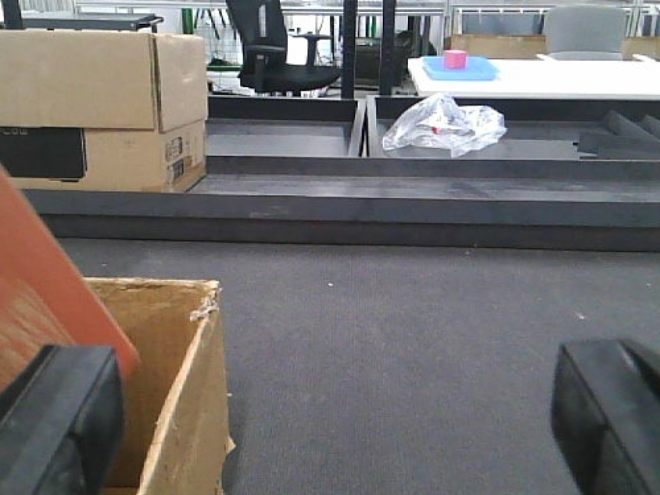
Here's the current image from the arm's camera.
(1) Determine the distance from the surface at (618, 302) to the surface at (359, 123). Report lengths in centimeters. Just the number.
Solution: 96.3
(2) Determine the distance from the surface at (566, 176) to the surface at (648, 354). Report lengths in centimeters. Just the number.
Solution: 112.6
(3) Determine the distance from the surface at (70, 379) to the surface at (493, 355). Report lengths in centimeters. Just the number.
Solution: 66.4
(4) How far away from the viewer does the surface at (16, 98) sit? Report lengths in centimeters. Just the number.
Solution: 89.0
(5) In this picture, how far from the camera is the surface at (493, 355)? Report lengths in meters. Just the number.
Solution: 0.716
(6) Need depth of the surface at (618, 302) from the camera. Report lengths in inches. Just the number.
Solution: 32.0
